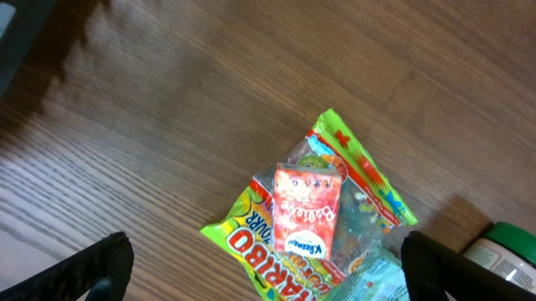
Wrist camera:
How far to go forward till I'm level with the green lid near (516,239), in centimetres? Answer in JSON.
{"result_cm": 12.0}

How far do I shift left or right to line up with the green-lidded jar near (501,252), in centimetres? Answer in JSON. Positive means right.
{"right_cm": 21.9}

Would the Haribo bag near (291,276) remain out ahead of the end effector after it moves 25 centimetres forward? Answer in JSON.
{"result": false}

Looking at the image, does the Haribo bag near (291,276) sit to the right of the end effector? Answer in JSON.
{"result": true}

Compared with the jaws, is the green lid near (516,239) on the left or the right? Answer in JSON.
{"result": "right"}

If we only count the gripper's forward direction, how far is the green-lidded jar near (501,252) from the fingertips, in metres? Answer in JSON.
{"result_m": 0.115}

